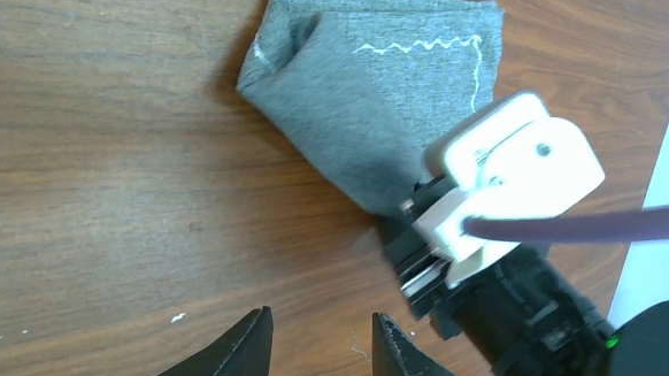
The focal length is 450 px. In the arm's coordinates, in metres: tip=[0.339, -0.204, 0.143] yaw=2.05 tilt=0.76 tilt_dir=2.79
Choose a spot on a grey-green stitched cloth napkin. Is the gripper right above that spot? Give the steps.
Grey-green stitched cloth napkin: pixel (362, 75)
Going straight down, the gripper lands at: (192, 222)
Offset right in the image: about 0.097 m
Offset up in the image: about 0.077 m
Image right, in the arm's axes = (cos(yaw), sin(yaw)) = (cos(2.05), sin(2.05)) = (-0.461, 0.887)
Image up, in the arm's axes = (-sin(yaw), cos(yaw)) = (-0.887, -0.461)
Move = offset right * image right + offset up * image up = 0.097 * (-0.461, 0.887) + 0.077 * (-0.887, -0.461) = (-0.113, 0.051) m
Target = tip + move = (0.339, -0.204) + (-0.113, 0.051) = (0.226, -0.153) m
Distance to move = sqrt((-0.113)^2 + 0.051^2) = 0.124 m
Lined up (within 0.02 m)? 0.124 >= 0.02, so no
